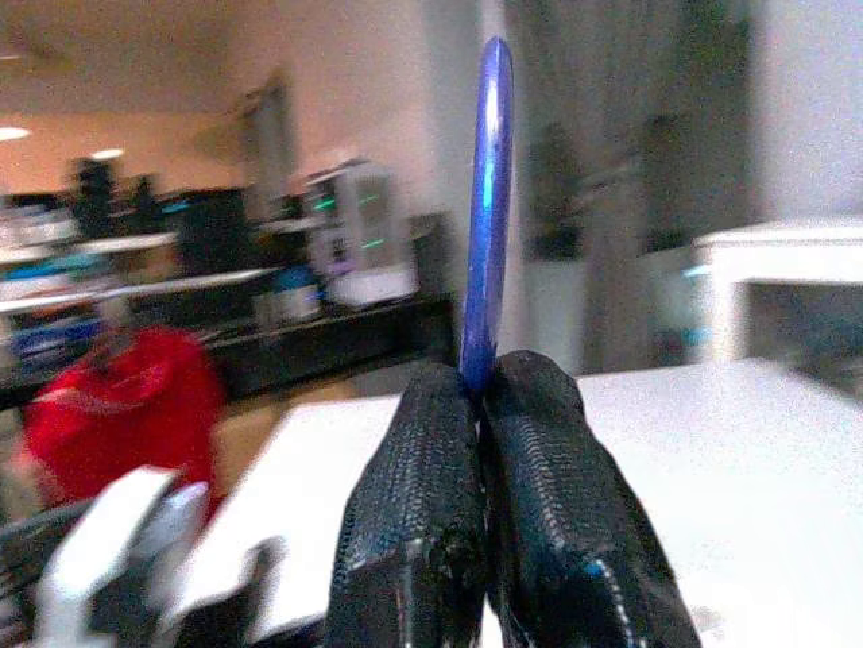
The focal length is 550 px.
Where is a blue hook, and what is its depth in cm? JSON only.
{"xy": [483, 203], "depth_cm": 7.8}
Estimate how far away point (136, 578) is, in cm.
17.0
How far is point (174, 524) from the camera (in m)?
0.190
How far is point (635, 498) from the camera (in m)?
0.065
